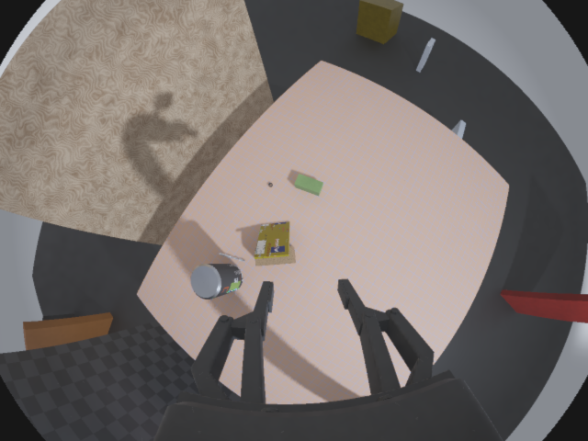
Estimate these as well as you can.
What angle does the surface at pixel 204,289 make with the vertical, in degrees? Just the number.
90
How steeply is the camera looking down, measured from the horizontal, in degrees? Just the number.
77
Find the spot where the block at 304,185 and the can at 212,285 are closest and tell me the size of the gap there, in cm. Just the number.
22.6
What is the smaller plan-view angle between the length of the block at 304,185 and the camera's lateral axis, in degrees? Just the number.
23
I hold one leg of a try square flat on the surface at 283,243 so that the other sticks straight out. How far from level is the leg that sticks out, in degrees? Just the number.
47
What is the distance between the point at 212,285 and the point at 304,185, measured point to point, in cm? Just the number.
28.0
